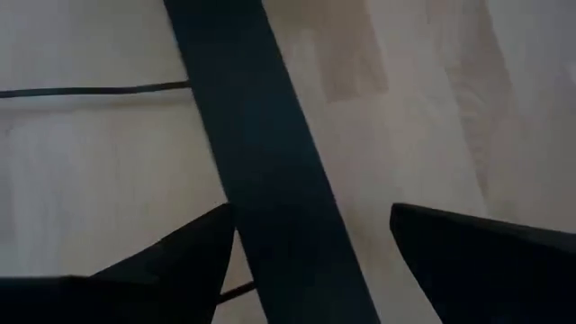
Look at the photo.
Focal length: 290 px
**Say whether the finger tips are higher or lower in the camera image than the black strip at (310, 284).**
In the camera image, the finger tips appear higher than the black strip at (310, 284).

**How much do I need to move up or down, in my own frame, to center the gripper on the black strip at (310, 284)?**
Just 7.9 centimeters down.

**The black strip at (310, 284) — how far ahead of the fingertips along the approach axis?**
I'd say 5.0 centimeters.

